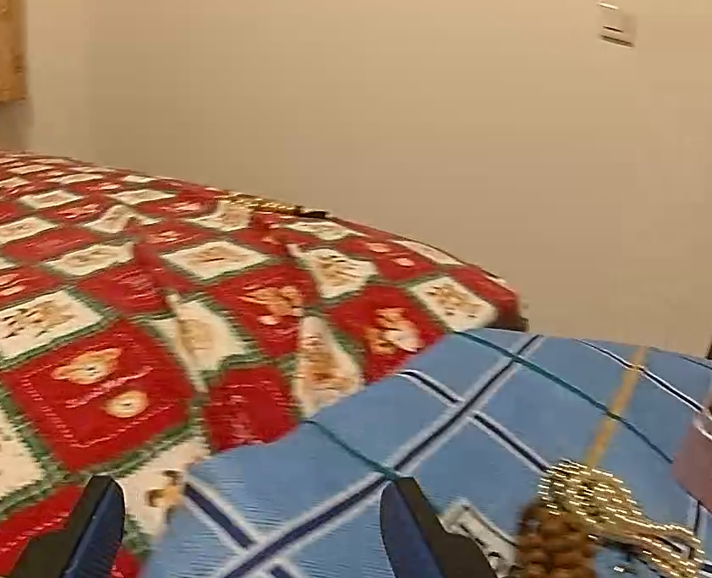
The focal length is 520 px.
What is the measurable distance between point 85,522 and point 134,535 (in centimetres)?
12.5

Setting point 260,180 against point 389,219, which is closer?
point 389,219

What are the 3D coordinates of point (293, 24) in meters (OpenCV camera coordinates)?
(-0.157, -0.840, 1.488)

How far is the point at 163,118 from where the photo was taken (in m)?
1.857

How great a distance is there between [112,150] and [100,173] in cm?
136.9

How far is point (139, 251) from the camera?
0.420 metres

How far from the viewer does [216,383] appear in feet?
0.929

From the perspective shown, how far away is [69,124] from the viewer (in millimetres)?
1912

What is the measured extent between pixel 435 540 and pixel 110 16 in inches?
92.07

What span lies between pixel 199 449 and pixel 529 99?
1.284 m

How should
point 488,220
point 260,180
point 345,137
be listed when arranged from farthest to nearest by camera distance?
1. point 260,180
2. point 345,137
3. point 488,220

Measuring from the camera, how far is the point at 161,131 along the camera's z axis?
1.883 m

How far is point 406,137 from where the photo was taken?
1447 millimetres

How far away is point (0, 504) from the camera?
0.175m

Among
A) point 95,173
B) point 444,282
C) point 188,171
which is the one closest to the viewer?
point 444,282

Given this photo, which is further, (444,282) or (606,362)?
(444,282)

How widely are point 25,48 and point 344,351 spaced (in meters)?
2.102

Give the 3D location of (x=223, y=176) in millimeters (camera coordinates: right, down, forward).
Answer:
(-462, -413, 1805)

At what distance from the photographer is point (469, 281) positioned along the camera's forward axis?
0.538 meters

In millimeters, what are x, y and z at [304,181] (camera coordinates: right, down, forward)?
(-156, -348, 1653)

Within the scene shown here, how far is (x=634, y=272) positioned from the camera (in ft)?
4.072

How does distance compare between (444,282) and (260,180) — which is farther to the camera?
(260,180)

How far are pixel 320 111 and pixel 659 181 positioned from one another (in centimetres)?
99.6
